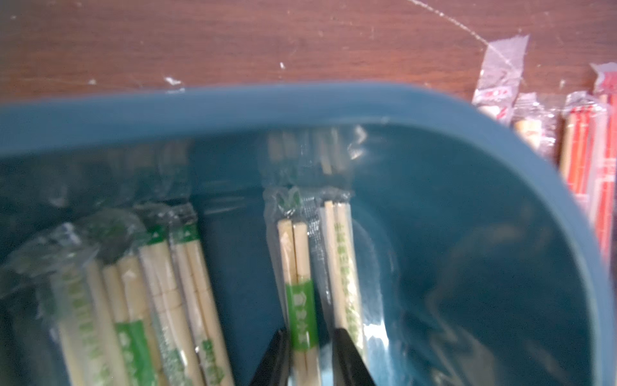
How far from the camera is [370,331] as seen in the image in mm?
94

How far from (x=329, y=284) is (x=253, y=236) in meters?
0.04

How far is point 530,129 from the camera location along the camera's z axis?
10.7 centimetres

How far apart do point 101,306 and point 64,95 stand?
71 mm

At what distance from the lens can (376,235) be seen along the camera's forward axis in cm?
9.5

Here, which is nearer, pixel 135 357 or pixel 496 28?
pixel 135 357

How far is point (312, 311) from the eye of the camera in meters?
0.09

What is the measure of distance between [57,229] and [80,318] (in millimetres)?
30

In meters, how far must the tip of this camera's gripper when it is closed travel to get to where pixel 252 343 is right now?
0.02

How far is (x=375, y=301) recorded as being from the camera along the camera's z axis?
0.09 m

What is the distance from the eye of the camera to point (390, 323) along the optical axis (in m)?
0.10

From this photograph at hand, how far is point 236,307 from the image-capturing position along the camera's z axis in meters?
0.09

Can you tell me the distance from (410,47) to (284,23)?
5.6 centimetres

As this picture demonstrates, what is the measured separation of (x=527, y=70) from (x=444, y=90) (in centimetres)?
4.7

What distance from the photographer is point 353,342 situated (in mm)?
91

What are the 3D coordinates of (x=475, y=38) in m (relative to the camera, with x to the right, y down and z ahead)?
(0.078, -0.075, 0.102)

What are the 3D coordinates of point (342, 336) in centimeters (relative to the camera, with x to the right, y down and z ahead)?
(1.3, 4.8, 8.7)

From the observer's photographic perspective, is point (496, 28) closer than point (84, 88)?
No

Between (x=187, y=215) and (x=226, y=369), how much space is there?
5.8cm

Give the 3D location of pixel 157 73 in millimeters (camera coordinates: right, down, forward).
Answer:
(-57, -48, 81)

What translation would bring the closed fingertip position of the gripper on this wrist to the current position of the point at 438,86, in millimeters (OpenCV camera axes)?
(60, -103, 5)

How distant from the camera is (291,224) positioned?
8.8 centimetres

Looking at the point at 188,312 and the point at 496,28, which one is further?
the point at 496,28

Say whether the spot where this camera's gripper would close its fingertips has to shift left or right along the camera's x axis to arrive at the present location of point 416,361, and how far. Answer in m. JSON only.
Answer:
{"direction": "right", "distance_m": 0.047}
